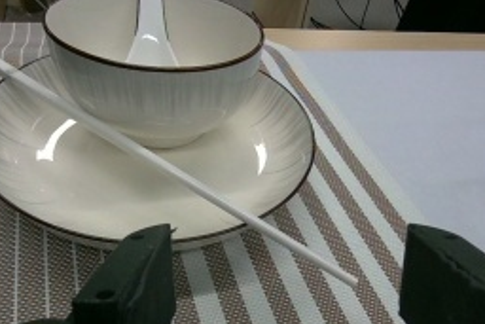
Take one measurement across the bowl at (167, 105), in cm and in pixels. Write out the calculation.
Physical size: about 9.7 cm
Opposite edges: (59, 72), (256, 72)
Size in the image = 256 - 59 = 197 px
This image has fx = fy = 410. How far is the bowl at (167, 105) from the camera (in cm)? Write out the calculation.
Depth = focal length * physical size / size in the image = 410 * 9.7 / 197 = 20.2 cm
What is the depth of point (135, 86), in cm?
18.5
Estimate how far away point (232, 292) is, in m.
0.198
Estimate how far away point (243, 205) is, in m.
0.223
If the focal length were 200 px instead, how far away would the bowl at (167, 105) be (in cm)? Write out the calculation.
Depth = focal length * physical size / size in the image = 200 * 9.7 / 197 = 9.8 cm
